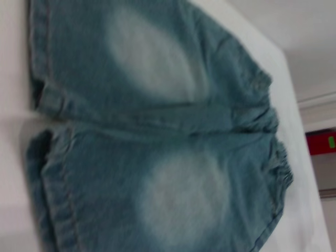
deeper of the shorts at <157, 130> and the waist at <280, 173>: The waist
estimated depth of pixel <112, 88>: 27.3 cm
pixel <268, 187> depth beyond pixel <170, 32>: 11.3 cm
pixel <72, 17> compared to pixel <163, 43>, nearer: Pixel <72, 17>
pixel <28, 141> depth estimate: 19.9 cm
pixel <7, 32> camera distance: 21.4 cm
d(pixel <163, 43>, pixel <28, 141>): 20.5 cm
